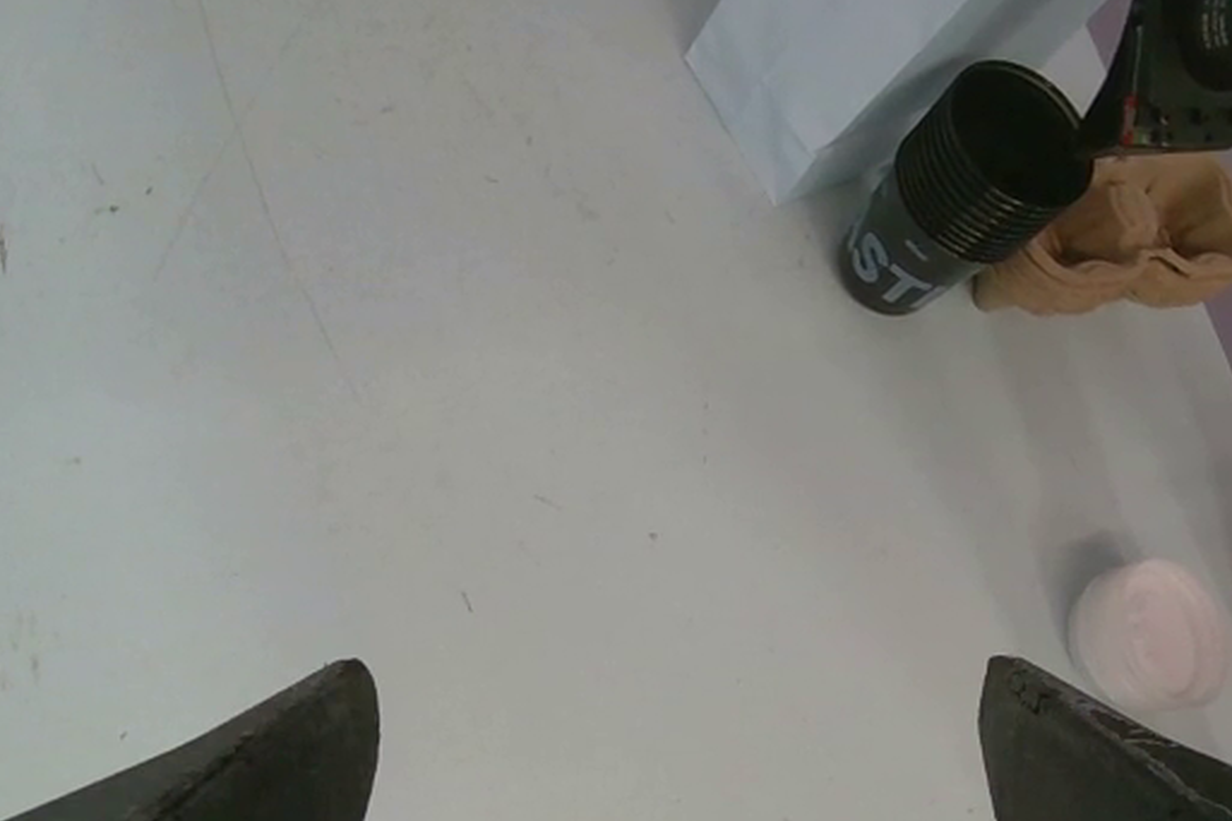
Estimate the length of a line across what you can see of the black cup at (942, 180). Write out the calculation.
Actual size ≈ 8.3 cm
Opposite edges: (903, 141), (1014, 251)
Size in pixels = √((1014 - 903)² + (251 - 141)²) = 156 px
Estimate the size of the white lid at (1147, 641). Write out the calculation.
Actual size ≈ 8.9 cm
Opposite edges: (1136, 565), (1157, 710)
Size in pixels = √((1157 - 1136)² + (710 - 565)²) = 147 px
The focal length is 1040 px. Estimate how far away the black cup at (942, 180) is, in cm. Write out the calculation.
Depth = focal length · actual size / size in pixels = 1040 · 8.3 / 156 = 55.3 cm
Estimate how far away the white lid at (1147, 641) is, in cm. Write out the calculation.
Depth = focal length · actual size / size in pixels = 1040 · 8.9 / 147 = 63.0 cm
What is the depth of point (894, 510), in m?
0.613
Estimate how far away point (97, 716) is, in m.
0.411
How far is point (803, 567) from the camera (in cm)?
57.3
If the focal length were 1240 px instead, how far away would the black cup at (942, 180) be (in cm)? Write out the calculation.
Depth = focal length · actual size / size in pixels = 1240 · 8.3 / 156 = 66.0 cm
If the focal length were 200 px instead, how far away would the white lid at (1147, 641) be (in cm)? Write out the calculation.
Depth = focal length · actual size / size in pixels = 200 · 8.9 / 147 = 12.1 cm
